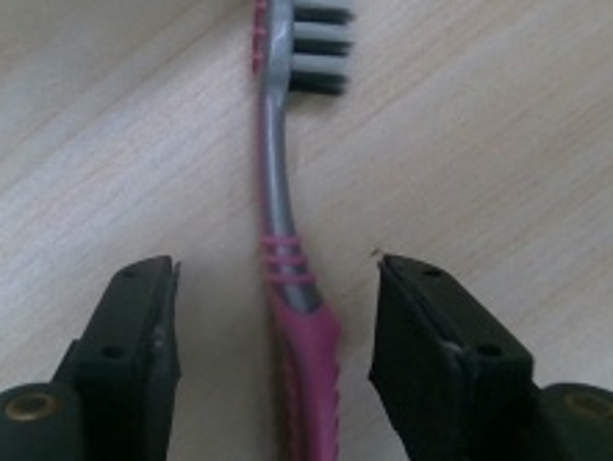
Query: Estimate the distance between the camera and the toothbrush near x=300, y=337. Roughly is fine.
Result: 0.11 meters.
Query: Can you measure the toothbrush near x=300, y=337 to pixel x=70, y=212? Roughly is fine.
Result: 0.05 meters.
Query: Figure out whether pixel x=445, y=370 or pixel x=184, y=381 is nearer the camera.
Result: Pixel x=445, y=370.
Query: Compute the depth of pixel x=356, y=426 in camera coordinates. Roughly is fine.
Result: 0.12 meters.
